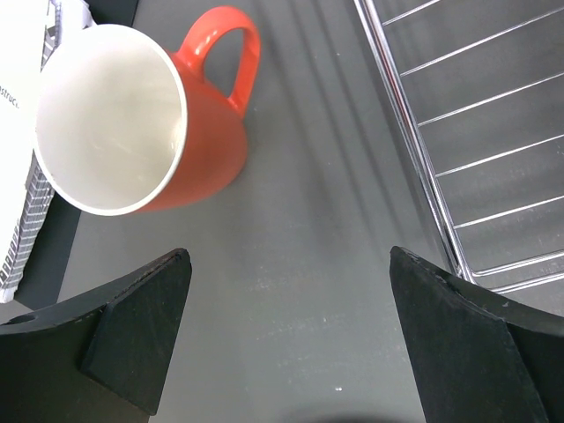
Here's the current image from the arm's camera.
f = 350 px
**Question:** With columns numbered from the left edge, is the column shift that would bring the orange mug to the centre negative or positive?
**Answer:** positive

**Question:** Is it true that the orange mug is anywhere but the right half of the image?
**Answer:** yes

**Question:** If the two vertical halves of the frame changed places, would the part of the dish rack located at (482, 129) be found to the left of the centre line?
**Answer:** yes

